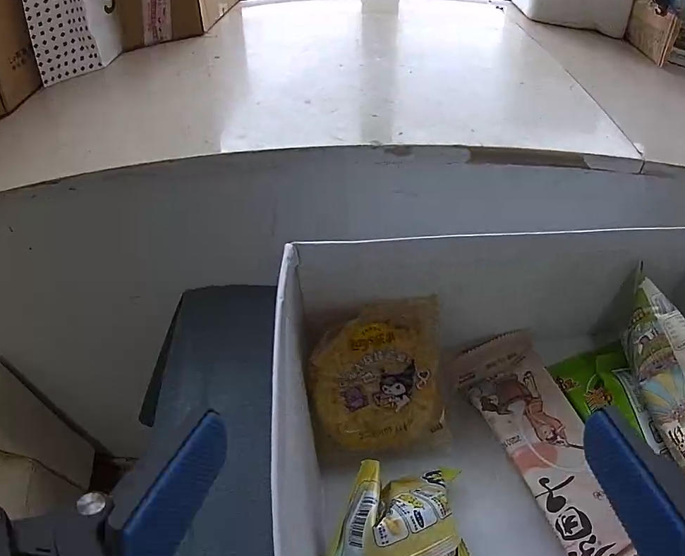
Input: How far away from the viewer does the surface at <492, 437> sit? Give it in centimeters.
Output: That's 25.8 centimeters.
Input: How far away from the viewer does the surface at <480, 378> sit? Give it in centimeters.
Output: That's 26.9 centimeters.
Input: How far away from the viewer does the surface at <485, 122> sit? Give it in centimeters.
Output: That's 28.9 centimeters.
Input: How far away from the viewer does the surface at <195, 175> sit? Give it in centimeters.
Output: That's 28.4 centimeters.
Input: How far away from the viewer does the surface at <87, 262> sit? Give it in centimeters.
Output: That's 34.6 centimeters.
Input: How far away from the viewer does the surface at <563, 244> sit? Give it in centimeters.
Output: That's 22.8 centimeters.
